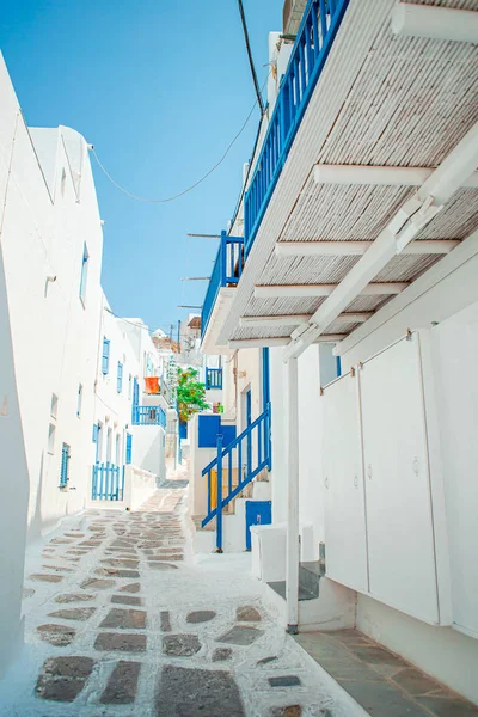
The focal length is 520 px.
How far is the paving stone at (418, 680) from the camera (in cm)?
330.8
